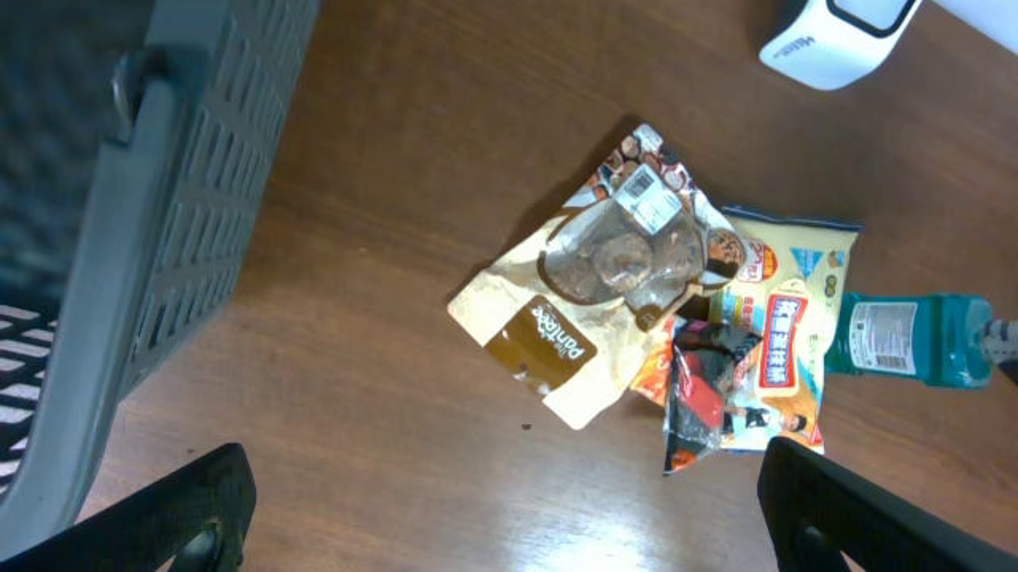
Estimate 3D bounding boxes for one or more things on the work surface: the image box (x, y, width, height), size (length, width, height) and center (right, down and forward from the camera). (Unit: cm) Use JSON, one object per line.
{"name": "brown and beige snack bag", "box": [449, 126, 297, 303], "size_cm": [22.7, 14.9, 3.6], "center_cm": [8.3, -0.6, 43.8]}

